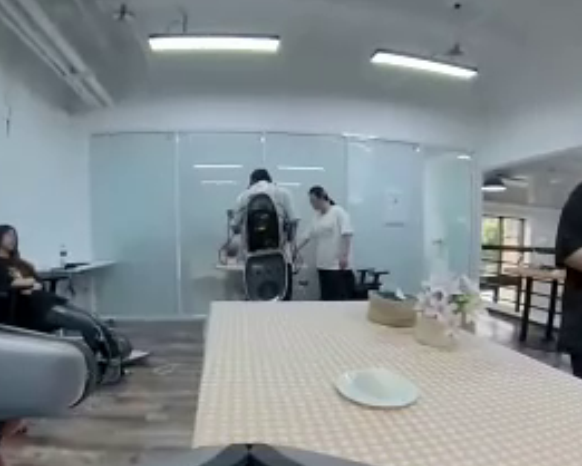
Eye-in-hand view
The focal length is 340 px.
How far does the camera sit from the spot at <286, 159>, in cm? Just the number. 419.8
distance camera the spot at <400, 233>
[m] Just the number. 4.524
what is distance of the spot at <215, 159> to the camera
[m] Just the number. 4.013
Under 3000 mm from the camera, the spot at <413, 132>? Nope.
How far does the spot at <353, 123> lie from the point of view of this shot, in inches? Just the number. 173.2
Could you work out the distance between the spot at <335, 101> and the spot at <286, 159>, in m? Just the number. 1.041
